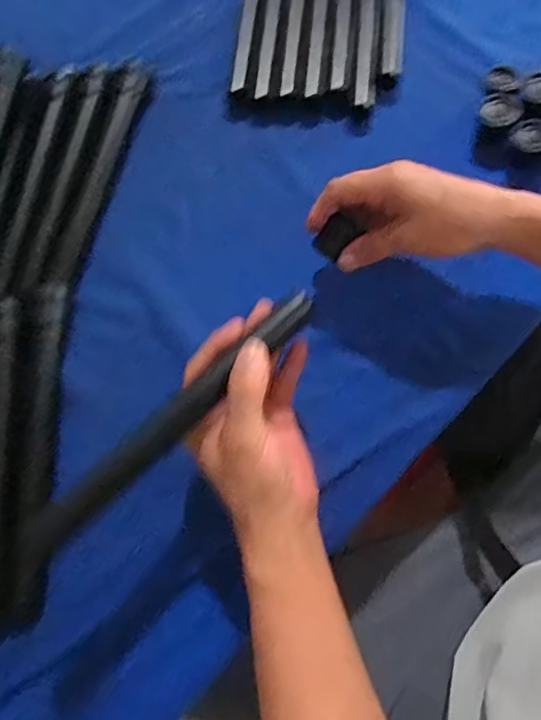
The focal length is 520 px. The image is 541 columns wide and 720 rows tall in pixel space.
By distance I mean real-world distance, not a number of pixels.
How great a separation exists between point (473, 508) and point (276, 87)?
447mm

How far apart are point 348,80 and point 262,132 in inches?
3.89

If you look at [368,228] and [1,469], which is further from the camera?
[1,469]

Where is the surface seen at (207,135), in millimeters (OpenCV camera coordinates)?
(-64, -230, 519)

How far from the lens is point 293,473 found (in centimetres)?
35.2

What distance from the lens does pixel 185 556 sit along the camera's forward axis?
1.364 feet

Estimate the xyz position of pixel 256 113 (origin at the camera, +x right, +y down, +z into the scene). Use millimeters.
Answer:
(-14, -247, 503)

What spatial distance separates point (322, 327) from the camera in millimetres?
451

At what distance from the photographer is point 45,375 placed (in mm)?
461

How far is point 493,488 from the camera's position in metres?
0.491

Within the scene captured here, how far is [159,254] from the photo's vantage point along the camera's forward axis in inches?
19.75

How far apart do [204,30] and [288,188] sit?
0.702ft

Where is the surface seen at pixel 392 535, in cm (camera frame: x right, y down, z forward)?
(11.5, 16.3, 49.7)

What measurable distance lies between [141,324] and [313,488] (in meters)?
0.221

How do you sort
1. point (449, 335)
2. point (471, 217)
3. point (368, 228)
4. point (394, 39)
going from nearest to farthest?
point (471, 217) → point (368, 228) → point (449, 335) → point (394, 39)

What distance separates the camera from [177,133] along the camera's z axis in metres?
0.526

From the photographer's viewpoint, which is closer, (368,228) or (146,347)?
(368,228)

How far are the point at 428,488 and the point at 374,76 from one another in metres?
0.410

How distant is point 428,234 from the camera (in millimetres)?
364

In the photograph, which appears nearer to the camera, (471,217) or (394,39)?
(471,217)

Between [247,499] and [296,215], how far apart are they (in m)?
0.274

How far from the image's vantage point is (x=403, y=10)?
505 millimetres

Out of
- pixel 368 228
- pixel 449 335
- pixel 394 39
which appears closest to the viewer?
pixel 368 228
